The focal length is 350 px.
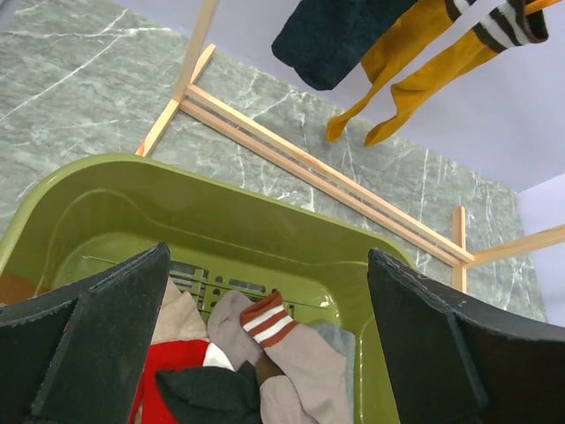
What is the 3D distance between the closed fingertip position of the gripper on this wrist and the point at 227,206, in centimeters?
19.5

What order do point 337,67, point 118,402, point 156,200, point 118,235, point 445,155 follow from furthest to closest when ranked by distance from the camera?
point 445,155 > point 337,67 > point 118,235 > point 156,200 > point 118,402

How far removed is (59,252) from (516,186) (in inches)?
40.56

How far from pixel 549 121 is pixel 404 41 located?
0.467 m

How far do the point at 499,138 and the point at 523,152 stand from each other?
0.087 m

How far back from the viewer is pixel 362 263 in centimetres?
42.0

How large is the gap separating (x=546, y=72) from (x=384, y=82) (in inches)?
13.85

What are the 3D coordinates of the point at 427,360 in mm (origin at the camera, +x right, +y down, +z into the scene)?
(38, 38, 88)

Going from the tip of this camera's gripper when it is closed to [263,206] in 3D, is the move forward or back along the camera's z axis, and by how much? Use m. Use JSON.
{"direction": "forward", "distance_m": 0.184}

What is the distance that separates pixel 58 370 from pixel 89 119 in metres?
0.450

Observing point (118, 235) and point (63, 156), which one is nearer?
point (118, 235)

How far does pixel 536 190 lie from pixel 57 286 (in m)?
1.069

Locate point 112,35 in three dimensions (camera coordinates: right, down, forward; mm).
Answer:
(-253, -267, 512)

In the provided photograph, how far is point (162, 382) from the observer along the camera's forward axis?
0.304 m

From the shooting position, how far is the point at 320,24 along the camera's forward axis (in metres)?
0.411

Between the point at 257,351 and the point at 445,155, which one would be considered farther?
the point at 445,155

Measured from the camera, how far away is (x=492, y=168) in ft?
2.803

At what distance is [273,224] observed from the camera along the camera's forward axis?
364mm

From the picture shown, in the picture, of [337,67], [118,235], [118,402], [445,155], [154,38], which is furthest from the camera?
[445,155]

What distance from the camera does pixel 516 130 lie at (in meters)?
0.740

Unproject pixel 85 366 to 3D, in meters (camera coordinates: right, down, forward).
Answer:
(-0.050, 0.039, 0.087)

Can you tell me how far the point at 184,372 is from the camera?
11.86 inches

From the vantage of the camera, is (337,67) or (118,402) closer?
(118,402)

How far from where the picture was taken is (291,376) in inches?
14.86

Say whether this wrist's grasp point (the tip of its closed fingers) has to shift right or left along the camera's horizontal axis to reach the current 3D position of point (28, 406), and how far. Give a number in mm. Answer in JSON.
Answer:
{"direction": "left", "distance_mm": 46}

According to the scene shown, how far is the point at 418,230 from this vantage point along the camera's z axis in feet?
1.998

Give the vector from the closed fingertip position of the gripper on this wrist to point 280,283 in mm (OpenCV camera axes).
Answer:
(4, 76, 315)
